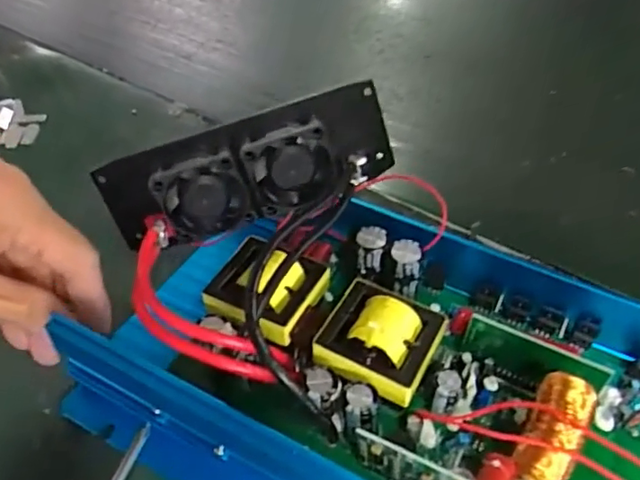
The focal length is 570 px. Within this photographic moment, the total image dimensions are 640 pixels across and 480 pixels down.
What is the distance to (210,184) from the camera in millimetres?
262

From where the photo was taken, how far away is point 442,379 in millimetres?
236

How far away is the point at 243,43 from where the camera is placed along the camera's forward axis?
56.5 centimetres

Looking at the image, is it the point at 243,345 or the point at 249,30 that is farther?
the point at 249,30

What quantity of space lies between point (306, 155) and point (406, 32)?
1.161 feet

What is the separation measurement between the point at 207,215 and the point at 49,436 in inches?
4.99

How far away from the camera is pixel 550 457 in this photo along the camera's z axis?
0.20m

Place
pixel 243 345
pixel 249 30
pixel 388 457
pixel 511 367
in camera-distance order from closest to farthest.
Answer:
pixel 388 457 < pixel 243 345 < pixel 511 367 < pixel 249 30

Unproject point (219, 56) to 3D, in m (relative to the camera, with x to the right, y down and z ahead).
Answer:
(-0.097, -0.178, 0.547)

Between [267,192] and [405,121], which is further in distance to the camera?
[405,121]

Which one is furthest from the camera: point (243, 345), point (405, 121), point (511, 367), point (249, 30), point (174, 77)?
point (249, 30)

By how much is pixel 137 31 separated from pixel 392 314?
464 millimetres

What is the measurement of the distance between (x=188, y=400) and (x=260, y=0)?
52.4 cm

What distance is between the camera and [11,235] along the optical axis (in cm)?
22.9

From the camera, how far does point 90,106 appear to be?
472mm

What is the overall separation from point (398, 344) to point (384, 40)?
40.4cm

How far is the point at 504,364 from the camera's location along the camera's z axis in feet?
0.86

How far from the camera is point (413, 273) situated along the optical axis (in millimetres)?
260

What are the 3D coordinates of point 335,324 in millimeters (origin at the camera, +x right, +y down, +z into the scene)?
(7, 37, 251)

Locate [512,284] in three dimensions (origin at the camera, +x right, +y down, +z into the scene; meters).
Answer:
(0.097, 0.022, 0.285)

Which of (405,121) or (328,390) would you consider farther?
(405,121)

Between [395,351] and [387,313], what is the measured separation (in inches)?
0.71

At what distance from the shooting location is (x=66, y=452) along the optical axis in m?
0.26
